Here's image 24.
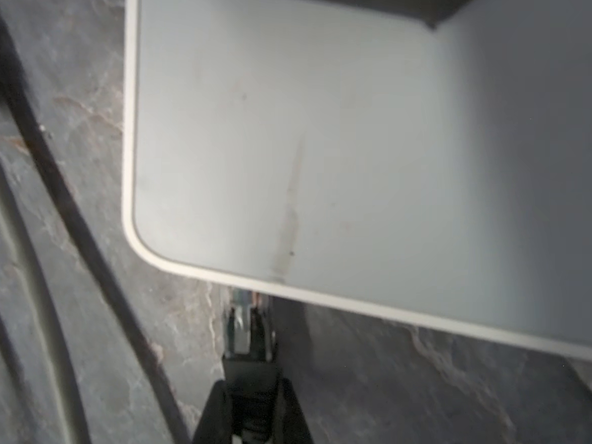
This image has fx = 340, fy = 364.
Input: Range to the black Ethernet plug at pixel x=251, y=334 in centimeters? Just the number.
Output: 9.0
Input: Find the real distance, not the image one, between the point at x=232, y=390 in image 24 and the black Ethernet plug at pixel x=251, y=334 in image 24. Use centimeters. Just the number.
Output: 1.4
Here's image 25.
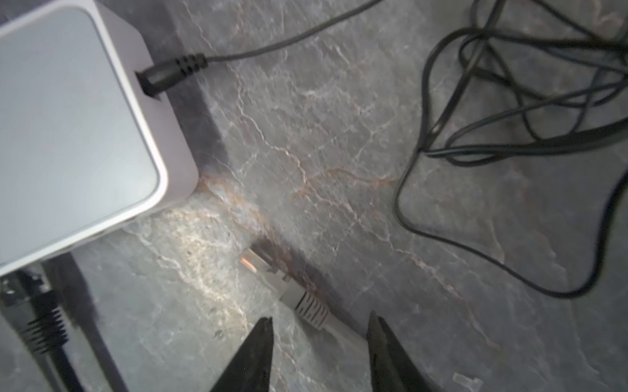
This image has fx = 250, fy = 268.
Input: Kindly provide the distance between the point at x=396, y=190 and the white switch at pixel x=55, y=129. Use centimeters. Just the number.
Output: 12.4
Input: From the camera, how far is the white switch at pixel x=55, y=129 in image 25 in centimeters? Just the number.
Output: 8.6
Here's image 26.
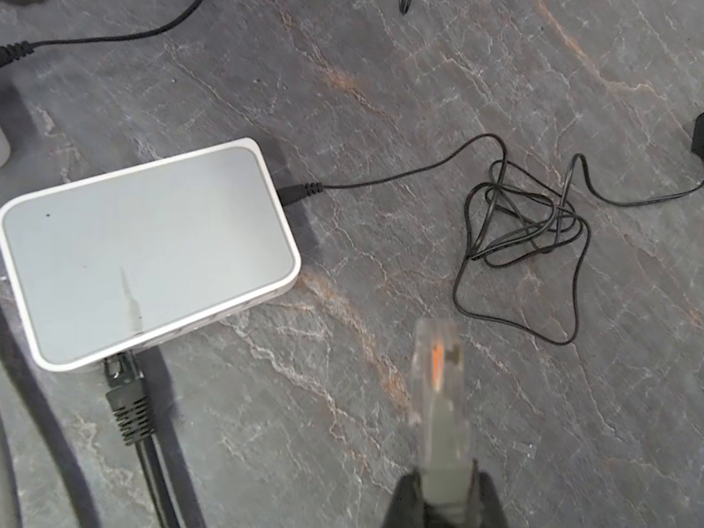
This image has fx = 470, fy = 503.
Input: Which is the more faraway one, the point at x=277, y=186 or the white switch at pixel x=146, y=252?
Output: point at x=277, y=186
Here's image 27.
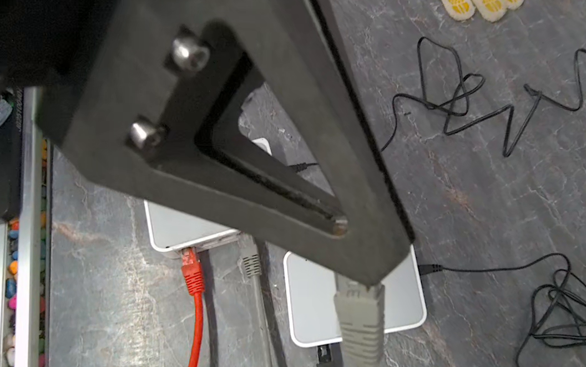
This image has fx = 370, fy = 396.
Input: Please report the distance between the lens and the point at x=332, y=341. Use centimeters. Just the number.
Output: 26.4
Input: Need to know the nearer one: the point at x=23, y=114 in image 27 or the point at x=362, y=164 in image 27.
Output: point at x=362, y=164 in image 27
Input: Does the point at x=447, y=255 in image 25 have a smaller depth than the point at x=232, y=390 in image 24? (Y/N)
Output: N
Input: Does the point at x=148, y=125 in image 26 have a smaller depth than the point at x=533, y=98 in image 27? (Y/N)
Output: Y
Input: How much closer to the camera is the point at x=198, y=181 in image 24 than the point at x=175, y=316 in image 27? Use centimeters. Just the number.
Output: 21.3
